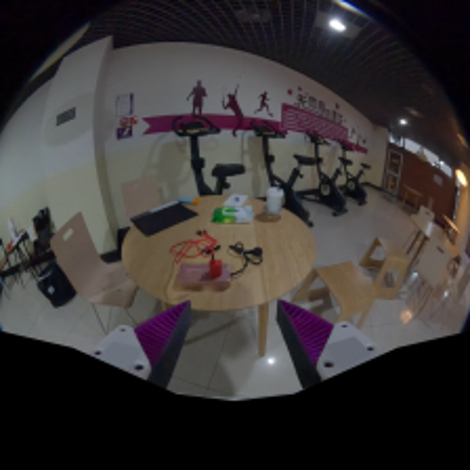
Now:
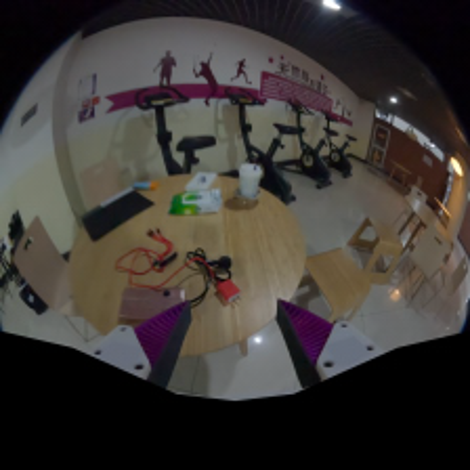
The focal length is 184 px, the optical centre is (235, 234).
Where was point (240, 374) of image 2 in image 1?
[256, 373]
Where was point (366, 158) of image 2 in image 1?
[381, 185]
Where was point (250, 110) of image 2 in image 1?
[273, 141]
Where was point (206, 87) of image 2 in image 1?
[233, 118]
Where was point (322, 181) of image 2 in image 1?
[338, 209]
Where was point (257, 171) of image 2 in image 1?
[280, 192]
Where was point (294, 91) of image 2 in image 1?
[312, 122]
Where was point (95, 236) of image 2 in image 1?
[148, 232]
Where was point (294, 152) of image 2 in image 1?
[313, 181]
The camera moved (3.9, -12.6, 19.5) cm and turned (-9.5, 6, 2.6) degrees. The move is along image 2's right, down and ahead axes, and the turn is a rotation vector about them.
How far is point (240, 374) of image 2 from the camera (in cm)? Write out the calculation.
In image 1: (256, 373)
Lens distortion: too large to triangulate
Depth by eye ≈ 87.7 cm
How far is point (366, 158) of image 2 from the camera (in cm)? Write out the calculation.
In image 1: (381, 185)
Lens distortion: too large to triangulate
Depth by eye ≈ 530.8 cm
